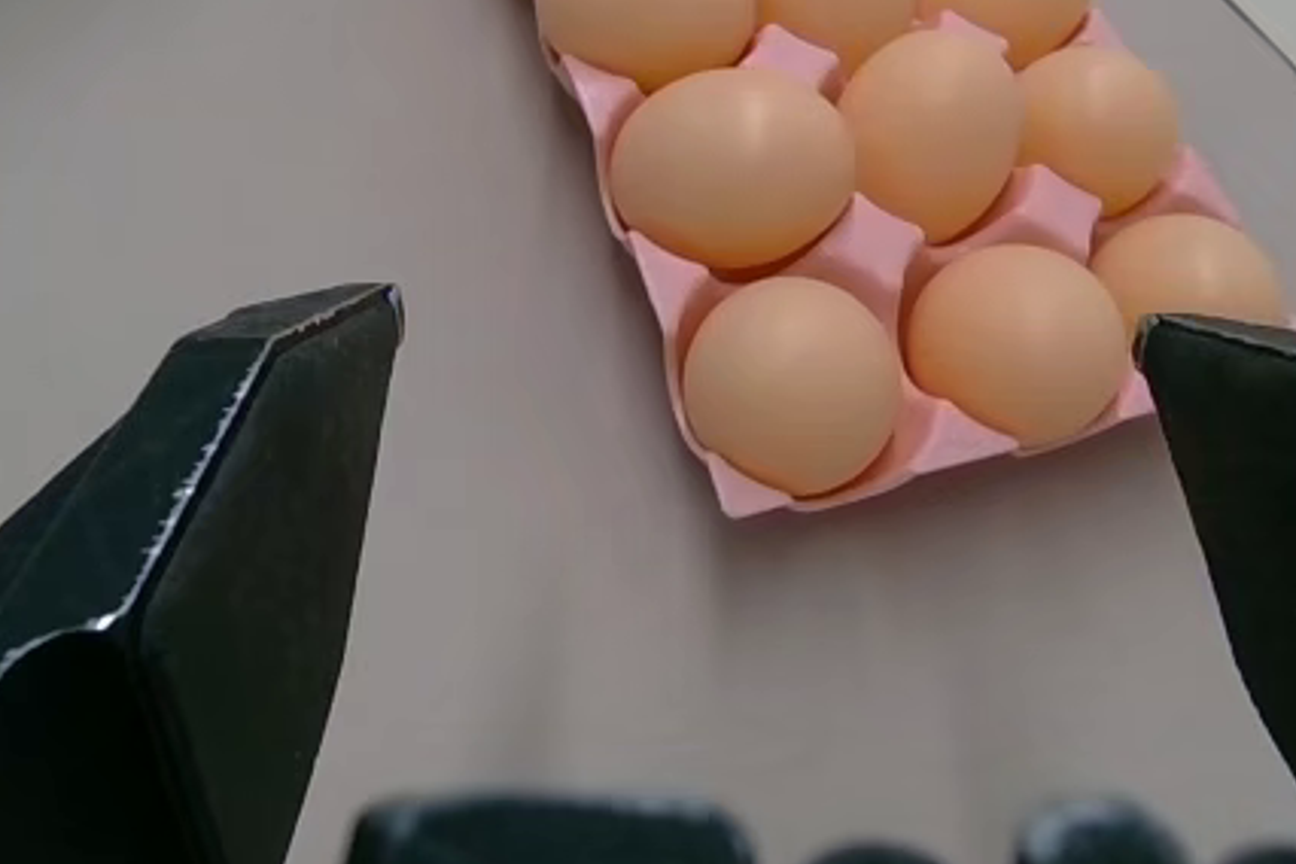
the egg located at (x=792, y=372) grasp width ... 3.7 cm
